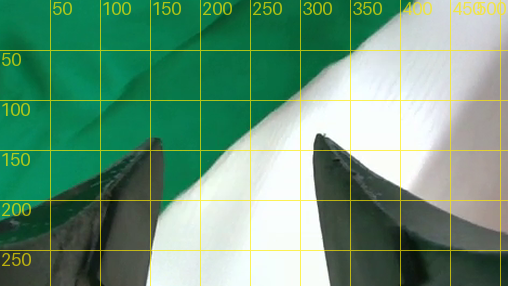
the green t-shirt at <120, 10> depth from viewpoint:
266mm
